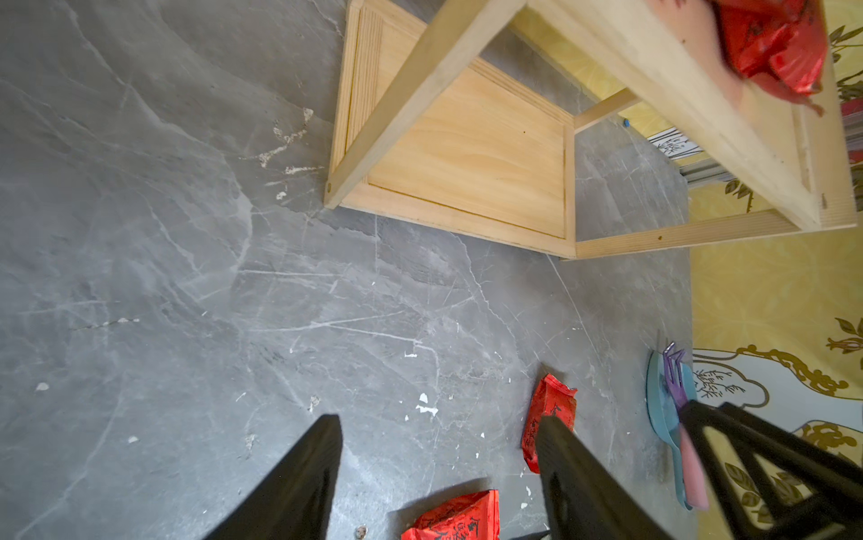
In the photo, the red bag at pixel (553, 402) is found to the right of the gripper.
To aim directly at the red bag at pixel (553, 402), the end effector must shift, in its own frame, down.
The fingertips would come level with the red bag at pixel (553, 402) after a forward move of 170 millimetres.
